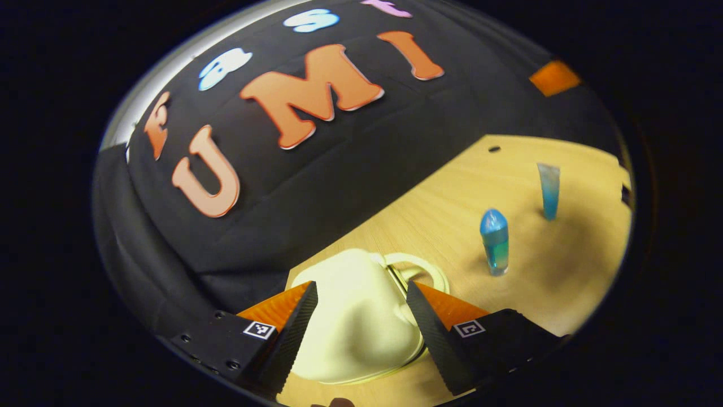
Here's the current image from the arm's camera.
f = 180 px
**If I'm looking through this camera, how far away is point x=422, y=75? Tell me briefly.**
Looks like 37.0 centimetres.

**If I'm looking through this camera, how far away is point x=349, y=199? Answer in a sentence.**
Point x=349, y=199 sits about 59.5 centimetres away.

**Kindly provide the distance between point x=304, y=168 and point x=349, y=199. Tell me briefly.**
Around 19.0 centimetres.

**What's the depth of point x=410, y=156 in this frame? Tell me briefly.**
Depth: 55.0 centimetres.

